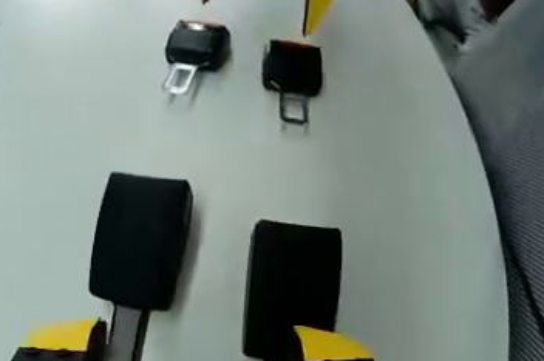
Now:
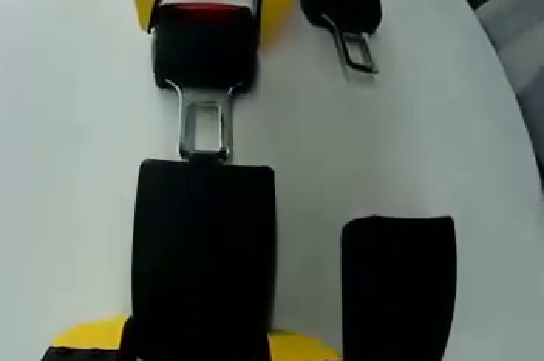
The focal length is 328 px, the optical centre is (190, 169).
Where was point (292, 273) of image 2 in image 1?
[205, 264]
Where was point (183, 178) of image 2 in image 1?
[128, 184]
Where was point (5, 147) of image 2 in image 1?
[34, 162]
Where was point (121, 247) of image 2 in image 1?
[94, 230]
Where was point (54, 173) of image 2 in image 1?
[63, 181]
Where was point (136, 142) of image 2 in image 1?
[117, 168]
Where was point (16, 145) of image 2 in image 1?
[42, 162]
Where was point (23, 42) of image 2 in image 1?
[57, 94]
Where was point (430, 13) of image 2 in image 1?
[388, 75]
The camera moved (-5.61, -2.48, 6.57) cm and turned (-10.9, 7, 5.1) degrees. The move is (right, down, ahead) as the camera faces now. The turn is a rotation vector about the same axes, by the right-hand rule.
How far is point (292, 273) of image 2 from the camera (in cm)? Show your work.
Same point in image 1: (205, 264)
Lens distortion: too large to triangulate
Depth ≈ 13.2 cm
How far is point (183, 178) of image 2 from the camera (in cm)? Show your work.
Same point in image 1: (128, 184)
Lens distortion: small
With the camera's turn undone = (128, 184) rotated by (10.9, -7, -5.1) degrees = (83, 128)
Disparity in x = 83 − 183 = -100 px
Pixels from centre = 83 − 190 = -107 px
Depth = (focal length × move right − pixels from centre × move ahead) ÷ disparity = (328 × (-5.61) − (-107) × 6.57) ÷ (-100) = (-1840.08 − (-702.99)) ÷ (-100) = -1137.09 ÷ (-100) = 11.4 cm
